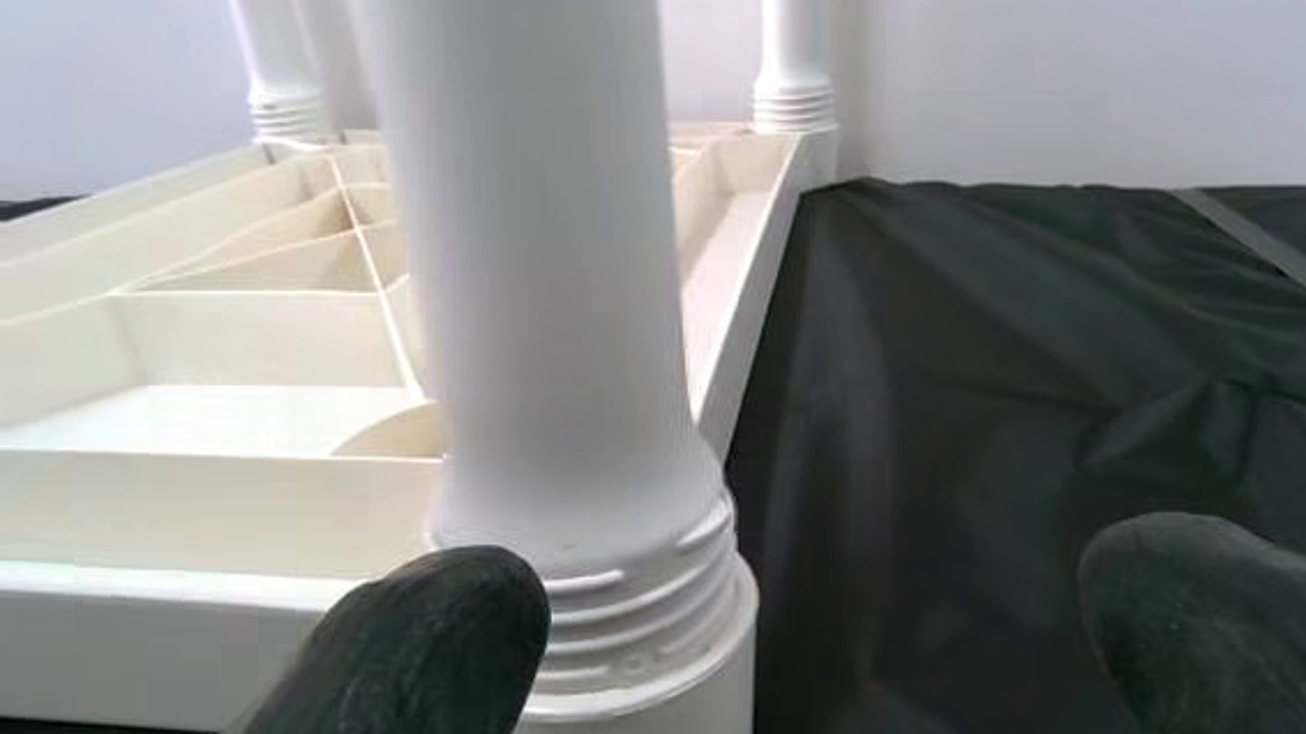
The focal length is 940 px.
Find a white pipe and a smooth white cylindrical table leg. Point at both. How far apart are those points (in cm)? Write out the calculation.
White pipe: pixel (284, 98), depth ≈ 58.5 cm
Smooth white cylindrical table leg: pixel (792, 91), depth ≈ 55.9 cm
Gap across the image ≈ 31.7 cm
Depth gap = 58.5 - 55.9 = 2.6 cm
Total distance = sqrt(gap across the image^2 + depth gap^2) = sqrt(31.7^2 + 2.6^2) = 31.8 cm
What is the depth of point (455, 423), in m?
0.14
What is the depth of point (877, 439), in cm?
30.5
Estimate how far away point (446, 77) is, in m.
0.12
